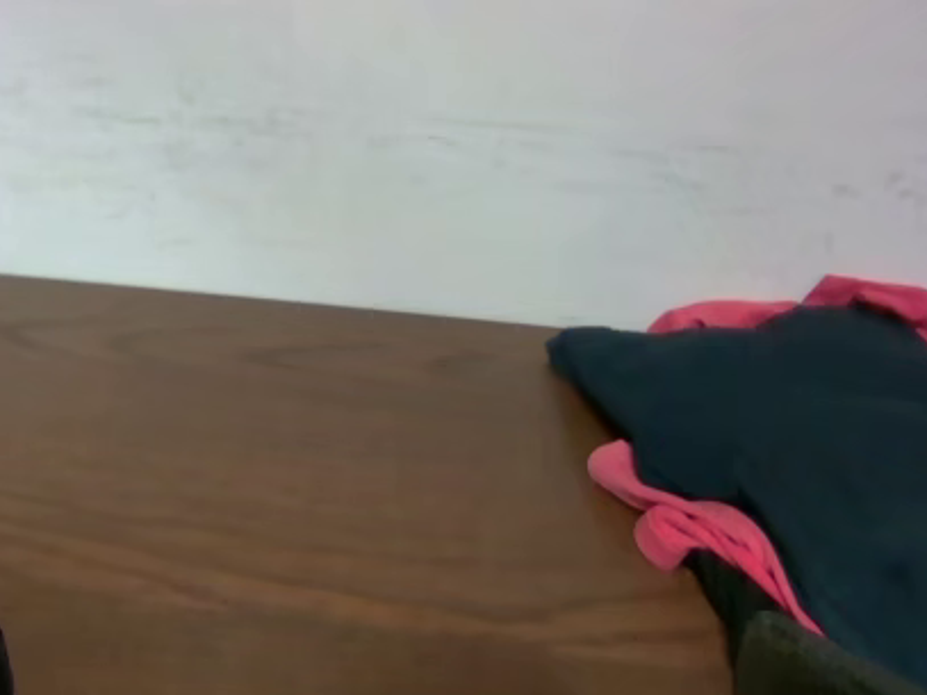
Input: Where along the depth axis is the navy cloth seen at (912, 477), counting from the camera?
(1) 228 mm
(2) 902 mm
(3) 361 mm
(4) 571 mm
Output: 3
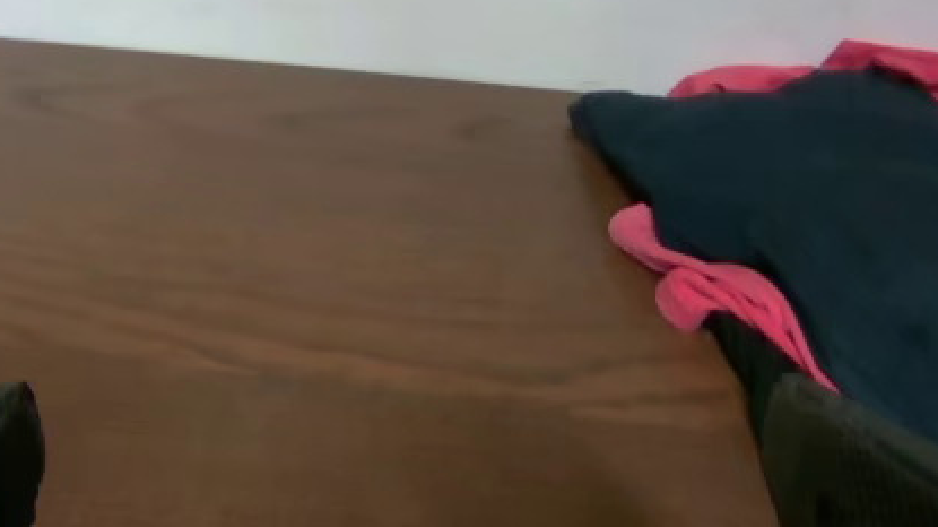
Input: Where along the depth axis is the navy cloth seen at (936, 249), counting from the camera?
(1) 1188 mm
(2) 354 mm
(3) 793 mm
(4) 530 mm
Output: 2
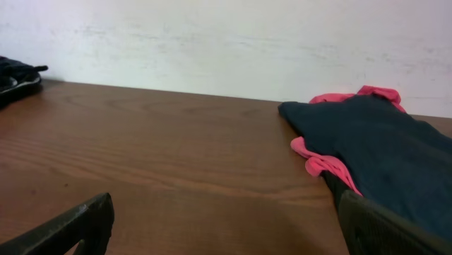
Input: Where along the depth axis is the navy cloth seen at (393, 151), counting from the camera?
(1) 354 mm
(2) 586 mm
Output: 1
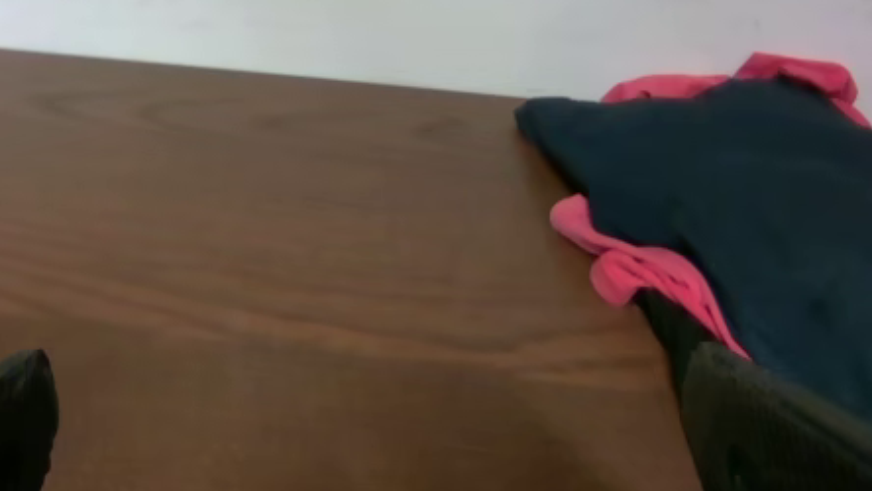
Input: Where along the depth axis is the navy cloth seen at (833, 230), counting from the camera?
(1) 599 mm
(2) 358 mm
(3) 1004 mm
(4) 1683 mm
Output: 2
